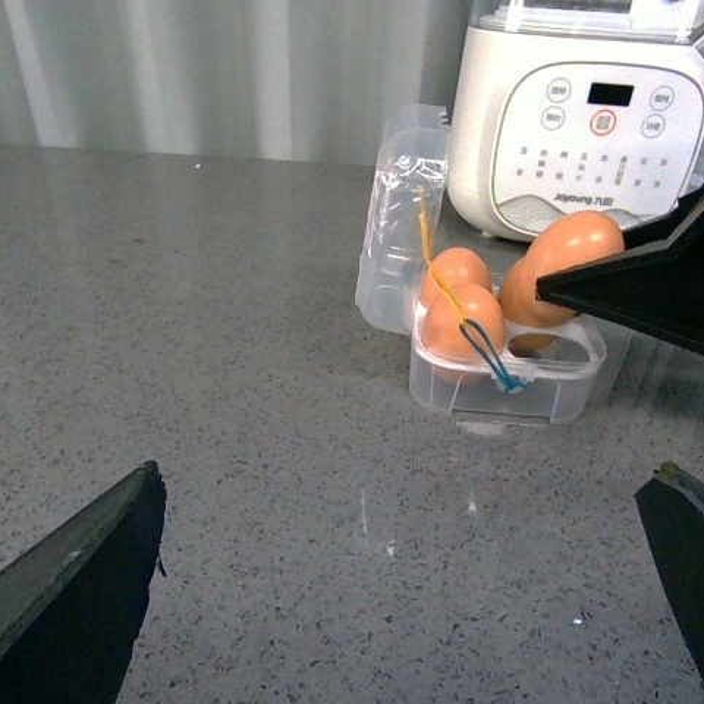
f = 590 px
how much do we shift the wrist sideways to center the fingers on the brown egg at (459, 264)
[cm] Probably 5.3 cm right.
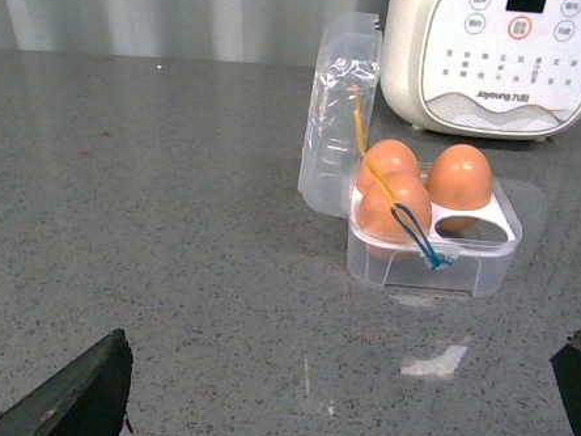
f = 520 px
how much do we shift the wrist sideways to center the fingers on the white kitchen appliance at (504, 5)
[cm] Probably 16.4 cm right.
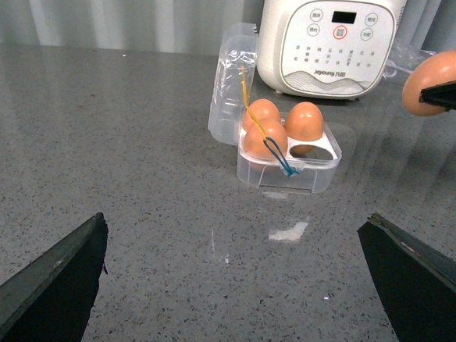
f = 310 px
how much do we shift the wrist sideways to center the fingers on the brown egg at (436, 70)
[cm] Probably 19.4 cm right.
